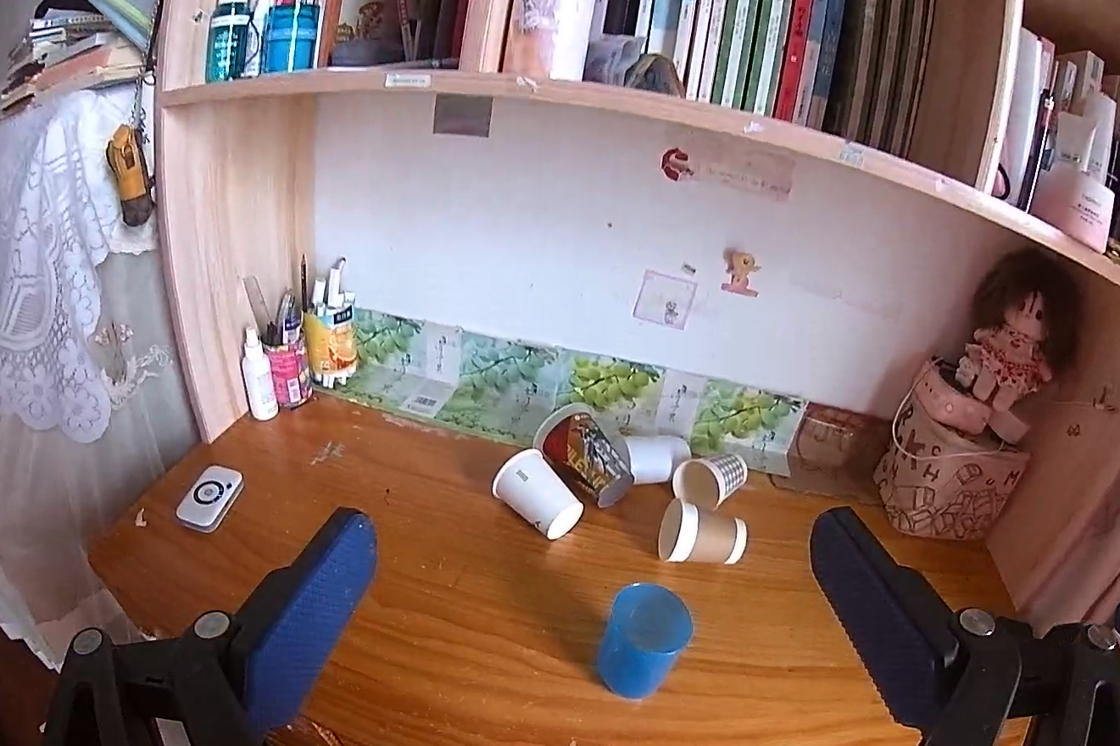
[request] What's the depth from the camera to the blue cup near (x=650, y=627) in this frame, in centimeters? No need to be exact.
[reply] 36 cm
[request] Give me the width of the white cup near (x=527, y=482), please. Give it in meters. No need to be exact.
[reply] 0.06 m
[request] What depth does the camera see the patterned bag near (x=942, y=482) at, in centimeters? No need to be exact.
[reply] 58 cm
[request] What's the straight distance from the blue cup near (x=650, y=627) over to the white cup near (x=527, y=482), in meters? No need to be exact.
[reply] 0.24 m
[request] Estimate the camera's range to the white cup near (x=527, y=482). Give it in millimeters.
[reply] 558 mm
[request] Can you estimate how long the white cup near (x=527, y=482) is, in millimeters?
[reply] 104 mm
